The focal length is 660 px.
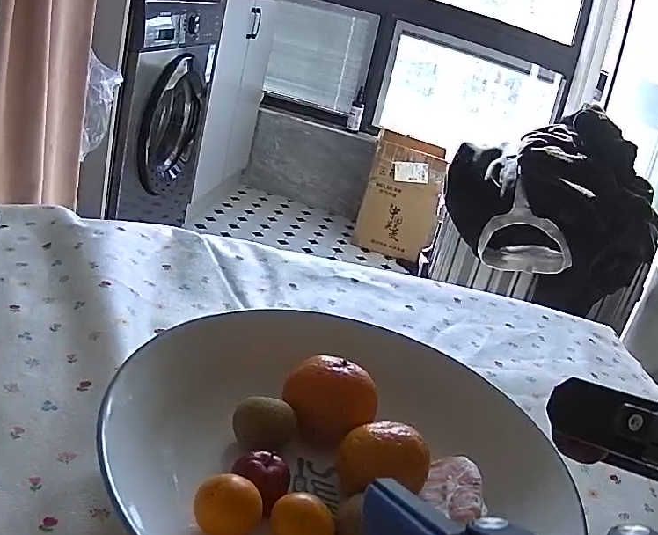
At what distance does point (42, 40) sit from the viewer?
105.0 centimetres

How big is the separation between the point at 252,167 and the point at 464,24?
3.749 feet

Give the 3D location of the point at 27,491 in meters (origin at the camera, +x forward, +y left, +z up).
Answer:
(0.227, 0.116, -0.088)

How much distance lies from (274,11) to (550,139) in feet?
5.517

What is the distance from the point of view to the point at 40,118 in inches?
43.67

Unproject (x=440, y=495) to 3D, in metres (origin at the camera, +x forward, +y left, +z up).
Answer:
(0.265, -0.050, -0.094)

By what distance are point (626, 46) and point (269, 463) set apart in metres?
2.178

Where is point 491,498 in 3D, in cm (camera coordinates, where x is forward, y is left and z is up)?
(28.6, -7.9, -10.4)

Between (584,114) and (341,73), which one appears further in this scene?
(341,73)

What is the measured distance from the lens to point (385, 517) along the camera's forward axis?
12.9cm

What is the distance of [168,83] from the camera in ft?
5.665

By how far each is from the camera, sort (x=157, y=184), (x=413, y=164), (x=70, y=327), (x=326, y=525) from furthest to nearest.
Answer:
(x=413, y=164) > (x=157, y=184) > (x=70, y=327) > (x=326, y=525)

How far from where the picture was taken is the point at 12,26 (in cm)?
101.2

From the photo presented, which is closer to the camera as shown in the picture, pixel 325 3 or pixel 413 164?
pixel 413 164

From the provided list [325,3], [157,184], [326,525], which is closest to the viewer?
[326,525]

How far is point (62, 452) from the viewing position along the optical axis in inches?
9.84

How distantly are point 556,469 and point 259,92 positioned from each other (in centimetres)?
258.0

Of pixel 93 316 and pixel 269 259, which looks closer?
pixel 93 316

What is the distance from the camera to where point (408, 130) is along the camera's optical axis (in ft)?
9.424

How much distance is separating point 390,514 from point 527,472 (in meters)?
0.186

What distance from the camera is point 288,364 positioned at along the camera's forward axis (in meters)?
0.320

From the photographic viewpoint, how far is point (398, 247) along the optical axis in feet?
8.296

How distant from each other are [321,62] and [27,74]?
1.921m
